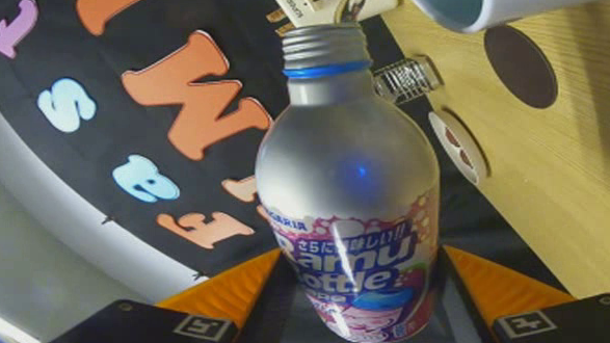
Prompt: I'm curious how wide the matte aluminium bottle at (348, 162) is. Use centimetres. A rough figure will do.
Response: about 6 cm

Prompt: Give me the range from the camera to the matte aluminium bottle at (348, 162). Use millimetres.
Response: about 99 mm

